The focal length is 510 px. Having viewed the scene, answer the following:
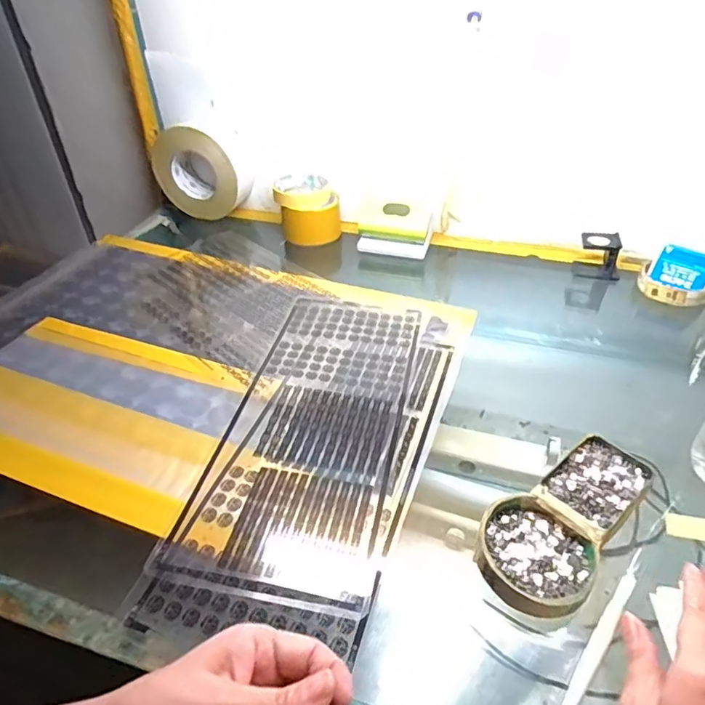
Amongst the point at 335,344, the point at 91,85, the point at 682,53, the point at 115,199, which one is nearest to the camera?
the point at 335,344

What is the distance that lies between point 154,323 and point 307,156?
355 millimetres

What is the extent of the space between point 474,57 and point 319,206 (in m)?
0.30

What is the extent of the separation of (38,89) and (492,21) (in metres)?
0.75

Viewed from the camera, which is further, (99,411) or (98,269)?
(98,269)

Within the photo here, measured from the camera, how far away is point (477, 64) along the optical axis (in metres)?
0.73

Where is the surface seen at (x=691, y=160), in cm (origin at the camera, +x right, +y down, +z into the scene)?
(44.5, -25.2, 67.4)

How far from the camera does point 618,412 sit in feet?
2.46

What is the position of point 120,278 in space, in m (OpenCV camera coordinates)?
(-0.322, -0.102, 0.712)

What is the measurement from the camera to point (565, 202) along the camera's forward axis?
2.449 feet

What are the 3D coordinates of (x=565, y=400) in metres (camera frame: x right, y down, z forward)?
(0.323, 0.073, 0.777)

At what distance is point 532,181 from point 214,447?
59.0cm

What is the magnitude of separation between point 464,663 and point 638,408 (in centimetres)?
43.6

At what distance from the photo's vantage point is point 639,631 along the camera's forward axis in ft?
1.01

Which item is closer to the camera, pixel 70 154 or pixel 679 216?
pixel 679 216

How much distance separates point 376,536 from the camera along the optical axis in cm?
38.8

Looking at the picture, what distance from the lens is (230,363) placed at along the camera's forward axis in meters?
0.55

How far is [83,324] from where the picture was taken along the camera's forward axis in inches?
24.65

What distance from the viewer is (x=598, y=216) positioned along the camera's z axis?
733mm

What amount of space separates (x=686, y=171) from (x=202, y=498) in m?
0.72

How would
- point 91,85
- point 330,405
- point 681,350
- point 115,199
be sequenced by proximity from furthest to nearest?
point 115,199 > point 91,85 > point 681,350 > point 330,405

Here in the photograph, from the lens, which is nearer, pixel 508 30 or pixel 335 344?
pixel 335 344

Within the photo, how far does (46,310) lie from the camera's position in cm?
64.4
